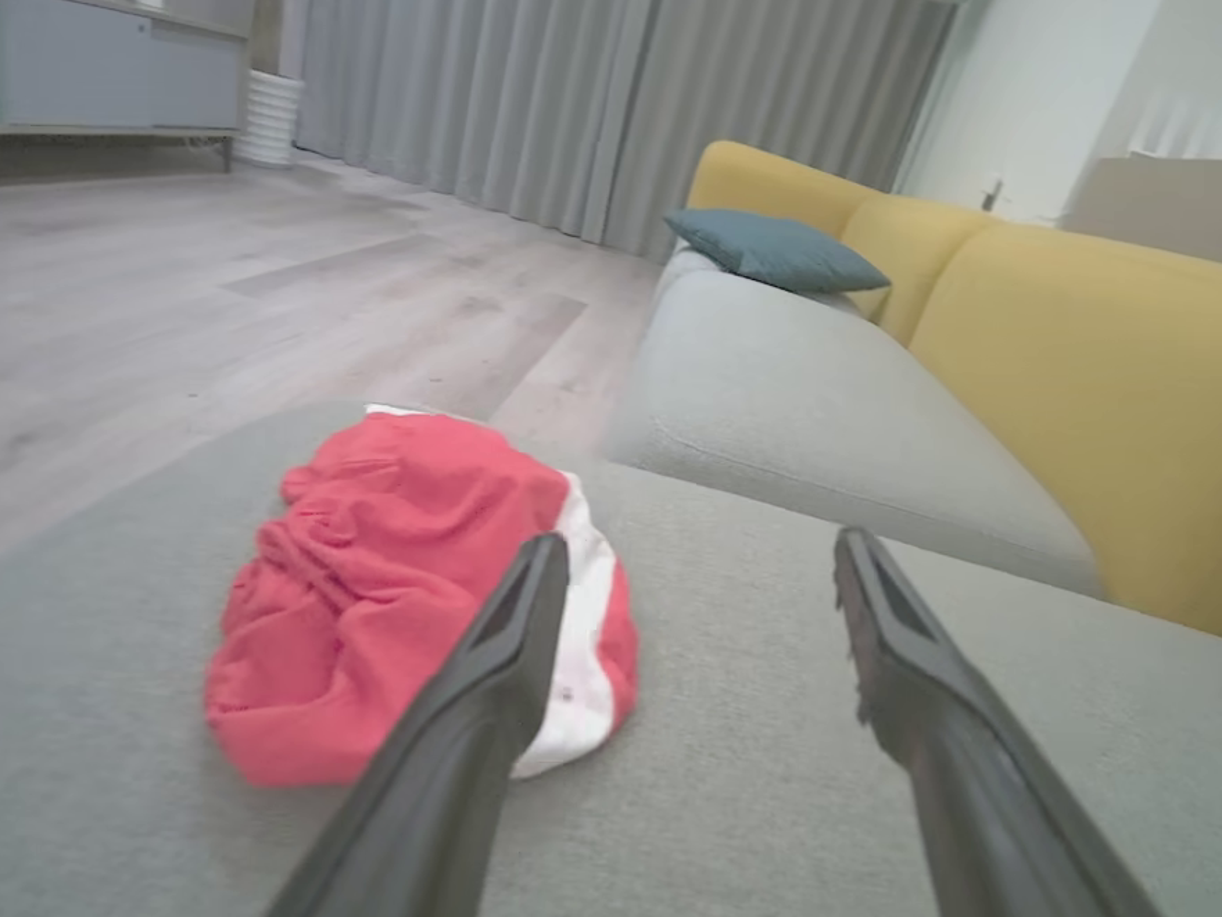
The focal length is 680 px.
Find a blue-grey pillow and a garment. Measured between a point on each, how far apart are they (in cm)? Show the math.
Blue-grey pillow: pixel (767, 250), depth ≈ 169.2 cm
Garment: pixel (415, 495), depth ≈ 29.3 cm
Gap in the image plane ≈ 68.1 cm
Depth gap = 169.2 - 29.3 = 139.9 cm
Straight-line distance = √(gap in the image plane² + depth gap²) = √(68.1² + 139.9²) = 155.6 cm
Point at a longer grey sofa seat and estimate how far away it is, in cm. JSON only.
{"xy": [39, 826], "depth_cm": 18.6}
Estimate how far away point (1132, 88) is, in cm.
162.7
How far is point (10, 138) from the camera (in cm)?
207.2
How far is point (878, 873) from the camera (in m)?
0.248
